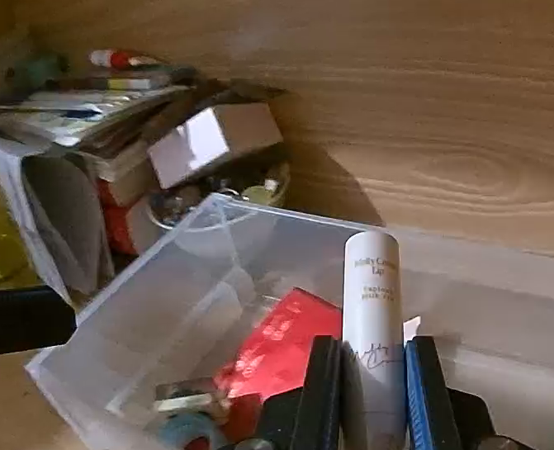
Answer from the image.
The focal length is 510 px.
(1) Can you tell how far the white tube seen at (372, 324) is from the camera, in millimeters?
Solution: ~116 millimeters
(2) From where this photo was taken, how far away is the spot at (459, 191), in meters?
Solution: ~0.34 meters
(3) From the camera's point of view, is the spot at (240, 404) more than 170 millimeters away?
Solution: yes
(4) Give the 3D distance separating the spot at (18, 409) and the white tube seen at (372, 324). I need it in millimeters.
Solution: ~300 millimeters
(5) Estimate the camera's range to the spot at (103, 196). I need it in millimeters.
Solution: ~391 millimeters
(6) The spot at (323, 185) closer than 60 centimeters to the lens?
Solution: yes
